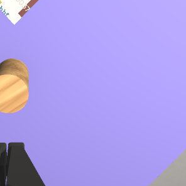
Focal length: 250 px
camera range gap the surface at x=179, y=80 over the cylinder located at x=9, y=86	5.9 inches.
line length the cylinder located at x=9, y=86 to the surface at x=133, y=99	8.2 inches.
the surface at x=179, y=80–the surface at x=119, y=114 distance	3.9 inches.
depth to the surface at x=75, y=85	14.8 inches.
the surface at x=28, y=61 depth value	13.7 inches.
